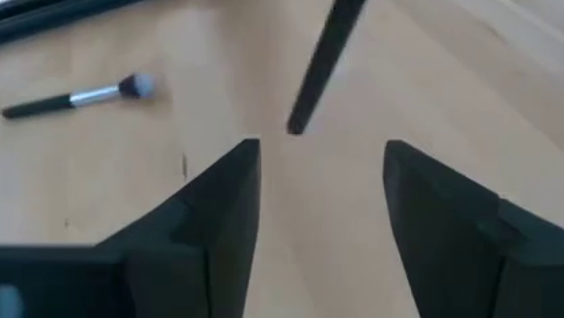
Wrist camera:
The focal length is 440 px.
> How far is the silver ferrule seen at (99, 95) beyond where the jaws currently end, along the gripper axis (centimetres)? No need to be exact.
29 centimetres
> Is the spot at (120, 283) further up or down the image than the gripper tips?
down
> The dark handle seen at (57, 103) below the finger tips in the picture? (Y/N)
N
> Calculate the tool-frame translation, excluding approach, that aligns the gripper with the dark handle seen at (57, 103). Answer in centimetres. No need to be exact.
left 22 centimetres; down 9 centimetres
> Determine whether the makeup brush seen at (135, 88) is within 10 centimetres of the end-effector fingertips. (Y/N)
N
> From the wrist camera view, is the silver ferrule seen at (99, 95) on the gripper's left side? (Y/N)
Y
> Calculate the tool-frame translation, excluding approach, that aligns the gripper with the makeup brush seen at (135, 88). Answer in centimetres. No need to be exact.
left 14 centimetres; down 8 centimetres
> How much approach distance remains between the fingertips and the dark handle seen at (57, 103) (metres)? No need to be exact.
0.28 metres
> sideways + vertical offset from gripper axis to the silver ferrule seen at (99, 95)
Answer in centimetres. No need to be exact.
left 18 centimetres; down 9 centimetres
